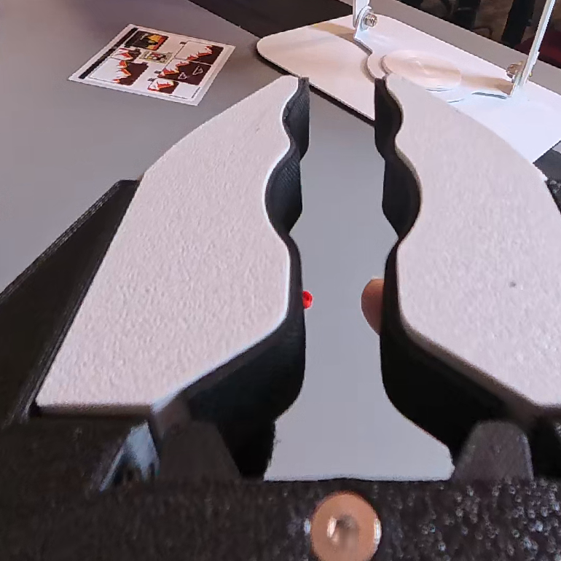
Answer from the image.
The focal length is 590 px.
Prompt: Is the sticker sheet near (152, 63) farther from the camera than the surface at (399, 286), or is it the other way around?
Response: the sticker sheet near (152, 63)

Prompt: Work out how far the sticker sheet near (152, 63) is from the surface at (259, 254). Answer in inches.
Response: 14.0 in

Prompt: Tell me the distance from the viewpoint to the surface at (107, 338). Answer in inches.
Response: 3.0 in

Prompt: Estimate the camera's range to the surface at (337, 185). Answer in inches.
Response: 12.7 in

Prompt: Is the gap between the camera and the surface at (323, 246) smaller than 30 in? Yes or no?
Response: yes

